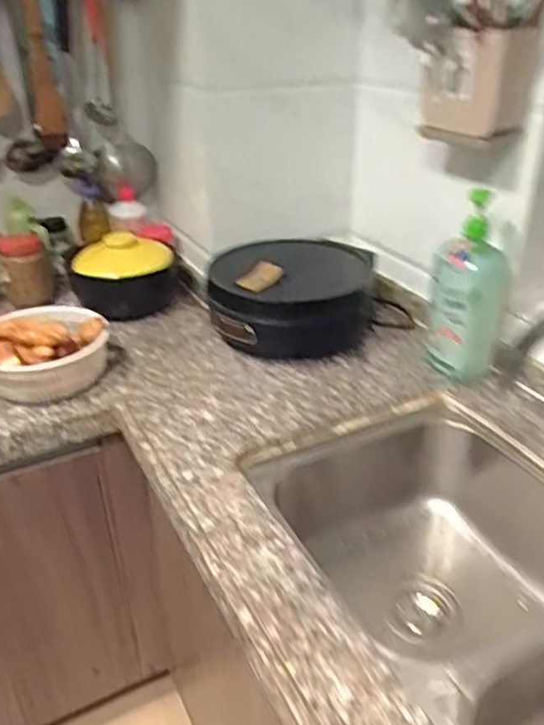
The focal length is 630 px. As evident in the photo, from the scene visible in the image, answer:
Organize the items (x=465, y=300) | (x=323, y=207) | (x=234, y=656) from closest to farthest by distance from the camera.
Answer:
(x=465, y=300) < (x=234, y=656) < (x=323, y=207)

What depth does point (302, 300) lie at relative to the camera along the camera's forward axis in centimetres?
103.4

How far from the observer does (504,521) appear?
4.230 feet

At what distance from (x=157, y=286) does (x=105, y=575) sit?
586mm

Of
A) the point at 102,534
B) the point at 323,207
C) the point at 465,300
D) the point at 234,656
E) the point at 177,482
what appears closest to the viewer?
the point at 177,482

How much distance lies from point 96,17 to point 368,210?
0.64 meters

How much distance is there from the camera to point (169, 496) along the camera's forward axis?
2.618 ft

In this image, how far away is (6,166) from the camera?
132.6cm

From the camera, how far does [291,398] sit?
101.2 centimetres

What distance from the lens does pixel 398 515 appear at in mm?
1013

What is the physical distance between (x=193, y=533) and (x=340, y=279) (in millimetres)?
496

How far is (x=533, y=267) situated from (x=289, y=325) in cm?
40.2

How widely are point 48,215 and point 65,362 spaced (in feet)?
2.10

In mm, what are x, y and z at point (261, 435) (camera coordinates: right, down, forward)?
(-15, 106, 910)

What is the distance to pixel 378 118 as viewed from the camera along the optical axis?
3.982ft

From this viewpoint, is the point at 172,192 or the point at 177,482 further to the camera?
the point at 172,192

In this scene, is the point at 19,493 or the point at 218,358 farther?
the point at 218,358

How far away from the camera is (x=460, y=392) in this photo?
1006mm

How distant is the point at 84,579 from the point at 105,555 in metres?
0.06

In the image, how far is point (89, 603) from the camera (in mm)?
1134

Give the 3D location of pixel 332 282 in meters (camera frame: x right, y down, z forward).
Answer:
(0.099, -0.131, 1.040)

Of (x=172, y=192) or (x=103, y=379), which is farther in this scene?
(x=172, y=192)

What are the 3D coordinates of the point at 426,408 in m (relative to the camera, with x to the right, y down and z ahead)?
(0.250, 0.074, 1.016)
